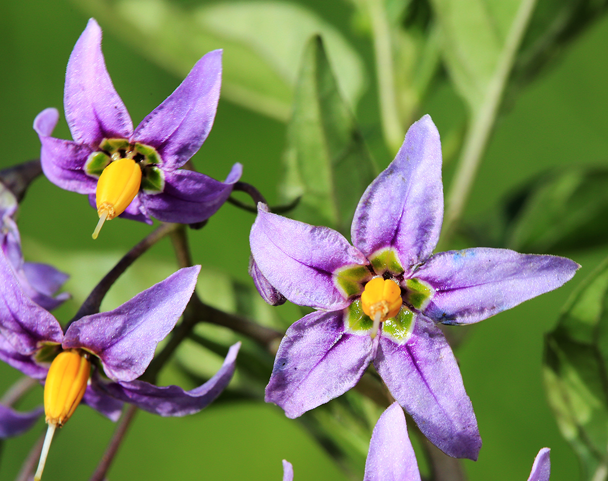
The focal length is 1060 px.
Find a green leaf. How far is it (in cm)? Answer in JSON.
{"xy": [324, 147], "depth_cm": 7.0}
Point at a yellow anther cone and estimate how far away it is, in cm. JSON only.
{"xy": [116, 189], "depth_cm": 5.9}
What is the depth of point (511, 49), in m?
0.083
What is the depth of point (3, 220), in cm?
6.2
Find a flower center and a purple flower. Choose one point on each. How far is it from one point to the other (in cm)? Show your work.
Flower center: pixel (381, 301), depth ≈ 5.8 cm
Purple flower: pixel (391, 298), depth ≈ 5.9 cm
Offset across the image ≈ 0.1 cm
Depth offset = 5.9 − 5.8 = 0.1 cm
Straight-line distance = √(offset across the image² + depth offset²) = √(0.1² + 0.1²) = 0.1 cm
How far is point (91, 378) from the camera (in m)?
0.061
